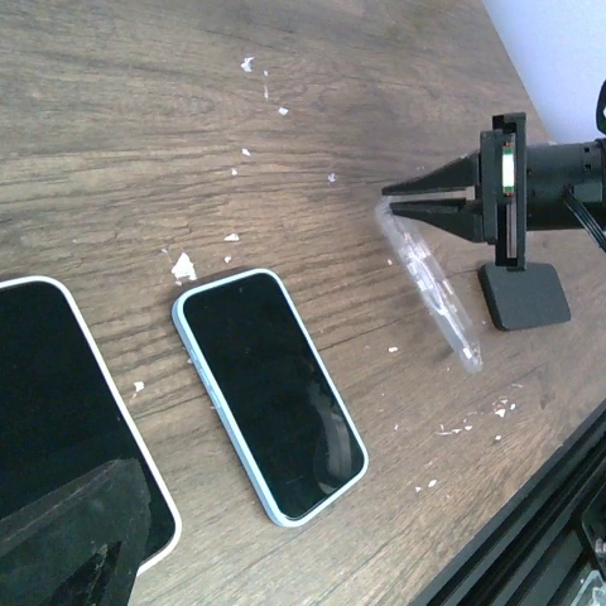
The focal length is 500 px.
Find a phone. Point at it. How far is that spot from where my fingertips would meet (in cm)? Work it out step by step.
Where the fingertips would meet: pixel (376, 487), depth ≈ 9.5 cm
Phone: pixel (280, 407), depth ≈ 30.2 cm
Ahead = object depth − fingertip depth = 30.2 − 9.5 = 20.7 cm
Right of the fingertips ≈ -5.7 cm
Down from the fingertips ≈ 2.6 cm
Distance = √(ahead² + right² + down²) = √(20.7² + (-5.7)² + 2.6²) = 21.6 cm
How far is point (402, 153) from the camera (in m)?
0.489
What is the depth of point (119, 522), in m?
0.085
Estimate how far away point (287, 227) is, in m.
0.366
